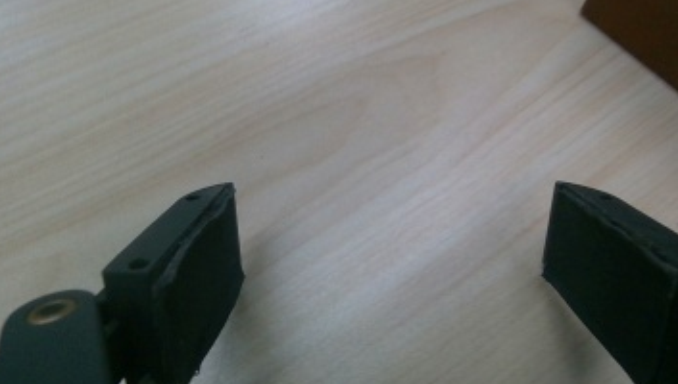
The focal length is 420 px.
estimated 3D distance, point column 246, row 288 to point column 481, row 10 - 0.13 m.
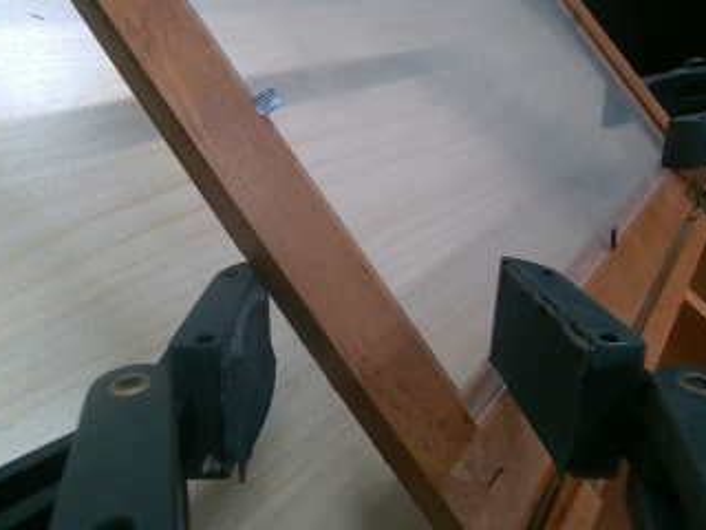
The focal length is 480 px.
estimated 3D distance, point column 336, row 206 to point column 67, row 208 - 0.10 m.
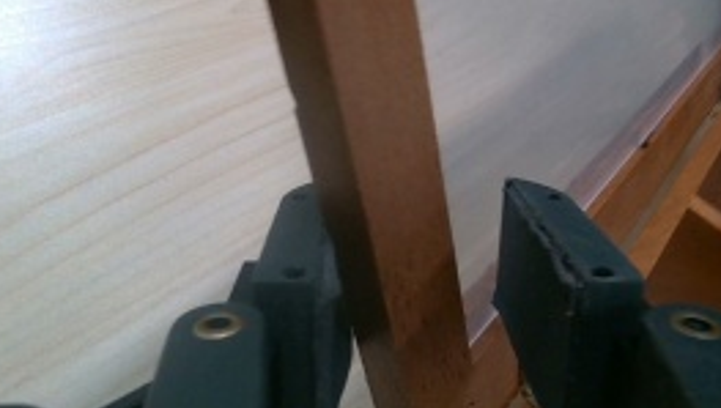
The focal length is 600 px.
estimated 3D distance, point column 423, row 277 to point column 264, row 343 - 0.02 m.
